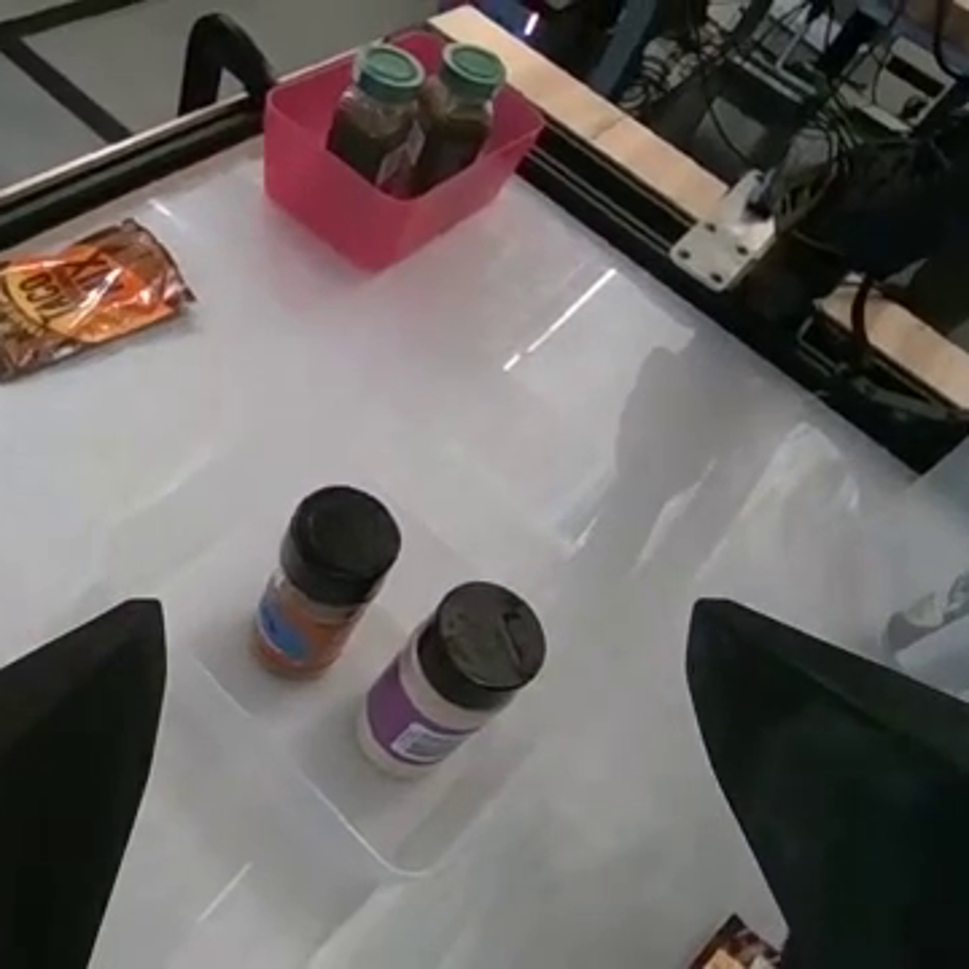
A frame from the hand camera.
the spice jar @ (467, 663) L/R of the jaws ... right
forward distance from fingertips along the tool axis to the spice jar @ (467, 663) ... 7 in
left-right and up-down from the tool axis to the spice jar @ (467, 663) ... right by 1 in, down by 4 in
